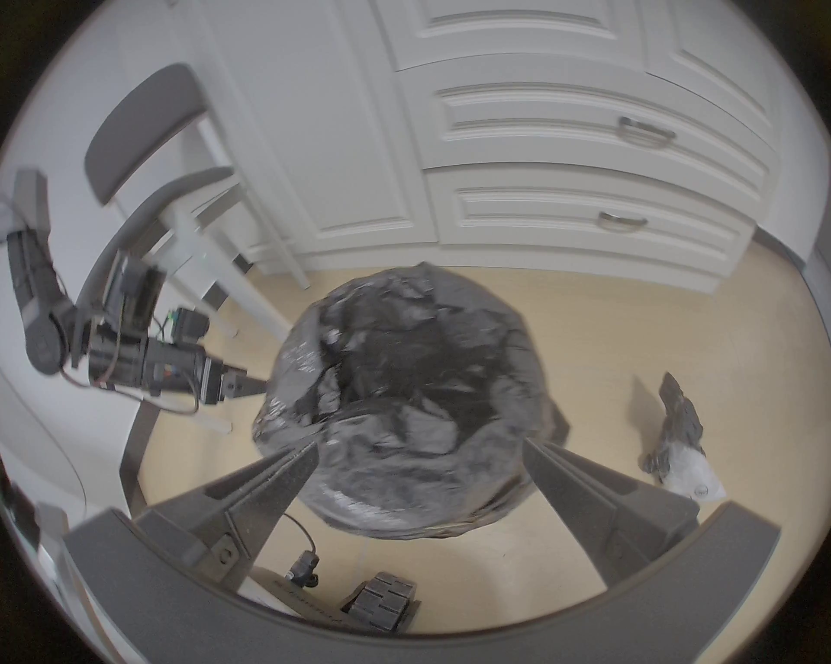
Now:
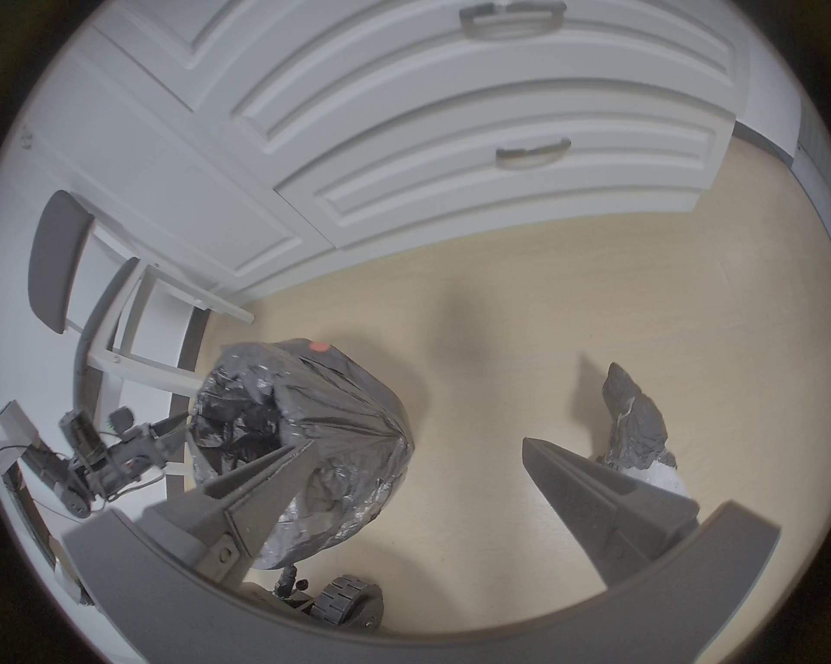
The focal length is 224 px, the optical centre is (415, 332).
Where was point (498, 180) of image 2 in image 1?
[592, 233]
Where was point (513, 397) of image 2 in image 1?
[584, 398]
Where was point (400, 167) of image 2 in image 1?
[532, 198]
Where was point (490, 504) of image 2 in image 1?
hidden
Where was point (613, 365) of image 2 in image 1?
[667, 374]
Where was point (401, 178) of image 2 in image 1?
[529, 207]
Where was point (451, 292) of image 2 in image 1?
[535, 308]
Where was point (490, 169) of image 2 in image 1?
[590, 223]
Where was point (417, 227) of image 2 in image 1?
[515, 250]
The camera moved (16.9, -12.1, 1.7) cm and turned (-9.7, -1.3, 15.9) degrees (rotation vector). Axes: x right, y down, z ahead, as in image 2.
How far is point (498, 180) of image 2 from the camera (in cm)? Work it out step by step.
Match in image 1: (592, 233)
Lens distortion: too large to triangulate
Depth ≈ 29.8 cm
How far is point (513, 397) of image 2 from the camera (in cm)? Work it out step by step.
Match in image 1: (584, 398)
Lens distortion: too large to triangulate
Depth ≈ 30.7 cm
